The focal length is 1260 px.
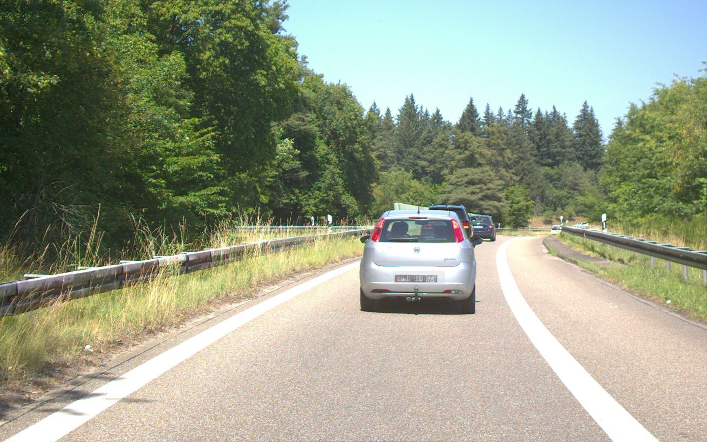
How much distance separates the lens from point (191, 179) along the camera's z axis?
35436 mm

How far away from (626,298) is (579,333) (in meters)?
6.57

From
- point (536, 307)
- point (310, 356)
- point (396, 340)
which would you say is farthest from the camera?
point (536, 307)

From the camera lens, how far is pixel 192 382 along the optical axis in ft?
35.5

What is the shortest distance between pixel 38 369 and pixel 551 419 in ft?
13.7

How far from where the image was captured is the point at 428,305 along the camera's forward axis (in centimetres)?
1694

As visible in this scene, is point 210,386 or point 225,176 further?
point 225,176

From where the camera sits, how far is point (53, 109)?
93.7 ft

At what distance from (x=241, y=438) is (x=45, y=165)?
21.4 meters

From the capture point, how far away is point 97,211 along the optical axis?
29048 millimetres

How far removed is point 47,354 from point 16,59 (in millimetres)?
14859

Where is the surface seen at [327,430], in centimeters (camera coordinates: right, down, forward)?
(-16, 145, 859)

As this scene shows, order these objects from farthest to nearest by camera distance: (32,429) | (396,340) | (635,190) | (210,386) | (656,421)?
(635,190) → (396,340) → (210,386) → (656,421) → (32,429)

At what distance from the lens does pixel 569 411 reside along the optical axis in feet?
31.8

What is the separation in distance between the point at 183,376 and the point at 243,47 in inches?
1178

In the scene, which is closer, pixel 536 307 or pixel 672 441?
pixel 672 441

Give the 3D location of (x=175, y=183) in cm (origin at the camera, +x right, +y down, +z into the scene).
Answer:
(-484, -90, 3478)

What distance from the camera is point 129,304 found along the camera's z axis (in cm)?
1495

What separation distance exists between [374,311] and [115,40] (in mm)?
17275

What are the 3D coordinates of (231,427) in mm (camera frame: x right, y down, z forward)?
(-830, 1446, 8710)

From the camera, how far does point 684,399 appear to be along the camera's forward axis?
1047 cm

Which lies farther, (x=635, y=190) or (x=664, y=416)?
(x=635, y=190)

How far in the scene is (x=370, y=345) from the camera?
545 inches
